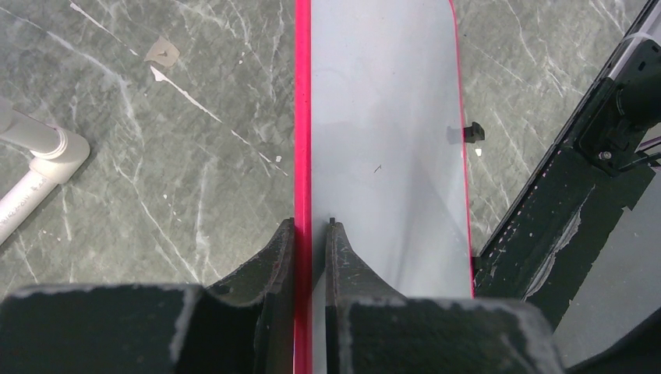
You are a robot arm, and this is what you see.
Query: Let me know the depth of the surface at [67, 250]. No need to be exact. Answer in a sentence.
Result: The estimated depth of the surface at [67, 250] from the camera is 34 cm.
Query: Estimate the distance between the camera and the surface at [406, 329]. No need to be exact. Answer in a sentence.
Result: In this image, the depth of the surface at [406, 329] is roughly 3 cm.
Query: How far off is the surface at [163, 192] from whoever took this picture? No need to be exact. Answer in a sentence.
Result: The range from the camera to the surface at [163, 192] is 36 cm.
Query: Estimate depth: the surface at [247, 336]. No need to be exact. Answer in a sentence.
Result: The depth of the surface at [247, 336] is 6 cm.
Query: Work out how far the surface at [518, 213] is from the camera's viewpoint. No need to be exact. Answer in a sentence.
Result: From the viewpoint of this photo, the surface at [518, 213] is 41 cm away.
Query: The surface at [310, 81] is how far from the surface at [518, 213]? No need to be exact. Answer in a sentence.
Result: The actual distance between the surface at [518, 213] and the surface at [310, 81] is close to 36 cm.
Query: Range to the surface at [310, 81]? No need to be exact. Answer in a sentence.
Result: The camera sees the surface at [310, 81] at a depth of 15 cm.
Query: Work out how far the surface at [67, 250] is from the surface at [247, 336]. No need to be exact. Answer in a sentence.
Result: The surface at [67, 250] and the surface at [247, 336] are 38 cm apart.
